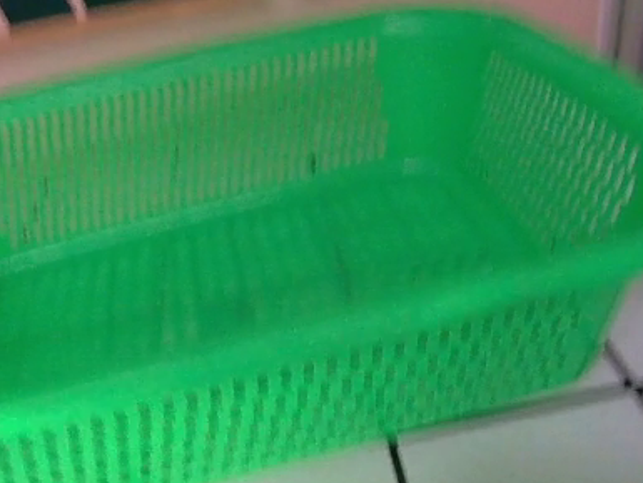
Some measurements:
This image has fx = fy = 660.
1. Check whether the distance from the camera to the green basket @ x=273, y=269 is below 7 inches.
Nope
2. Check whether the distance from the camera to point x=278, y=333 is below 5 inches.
Nope
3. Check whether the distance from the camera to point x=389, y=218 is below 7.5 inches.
Nope
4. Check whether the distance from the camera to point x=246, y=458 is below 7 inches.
Nope
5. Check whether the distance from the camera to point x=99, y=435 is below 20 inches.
Yep
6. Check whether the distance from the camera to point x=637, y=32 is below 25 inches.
Yep
